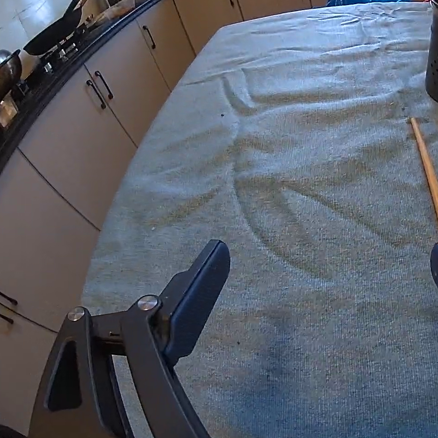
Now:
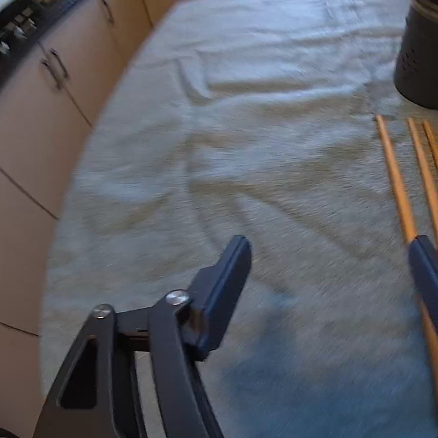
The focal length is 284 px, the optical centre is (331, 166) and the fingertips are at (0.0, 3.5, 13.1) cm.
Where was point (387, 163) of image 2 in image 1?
[421, 160]
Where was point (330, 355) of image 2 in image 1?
[363, 338]
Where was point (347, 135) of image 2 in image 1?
[383, 136]
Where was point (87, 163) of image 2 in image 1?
[138, 167]
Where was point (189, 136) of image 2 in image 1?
[236, 140]
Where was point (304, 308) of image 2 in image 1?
[340, 291]
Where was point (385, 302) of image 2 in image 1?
[418, 287]
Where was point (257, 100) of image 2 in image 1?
[299, 109]
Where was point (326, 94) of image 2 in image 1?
[363, 101]
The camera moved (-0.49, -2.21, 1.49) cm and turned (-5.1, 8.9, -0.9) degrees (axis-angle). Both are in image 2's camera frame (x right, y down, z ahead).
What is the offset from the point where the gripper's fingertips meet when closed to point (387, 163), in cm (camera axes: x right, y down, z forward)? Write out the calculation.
Match in image 1: (421, 160)
Lens distortion: small
Without the rotation = (421, 160) rotated by (5.1, -8.9, 0.9) degrees = (375, 136)
Shift in y = 136 - 163 = -27 px
Pixels from centre = 136 - 166 = -30 px
Depth = (focal length × move down - pixels from centre × move ahead) / shift = (284 × (-2.21) - (-30) × 1.49) / (-27) = (-627.64 - (-44.7)) / (-27) = -582.94 / (-27) = 21.6 cm
Right of the camera = (x - centre x) × depth / focal length = (387 - 331) × 21.6 / 284 = 4.3 cm
Down from the camera = (y - centre y) × depth / focal length = (163 - 166) × 21.6 / 284 = -0.2 cm
From the fingertips = (right, down, depth) - fingertips = (4.3, -0.2, 21.6) - (0.0, 3.5, 13.1) = (4.3, -3.7, 8.5) cm
If I closed now, would that point be between the fingertips? no
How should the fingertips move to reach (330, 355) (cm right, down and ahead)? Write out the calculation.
Match in image 1: (363, 338)
Lens distortion: too large to triangulate
Depth ≈ 13.6 cm
Right of the camera ≈ 0.0 cm
Down from the camera ≈ 10.8 cm
From the fingertips = (right, down, depth) - fingertips = (0.0, 10.8, 13.6) - (0.0, 3.5, 13.1) = (0.0, 7.3, 0.5) cm
If I closed now, would that point be between the fingertips? no
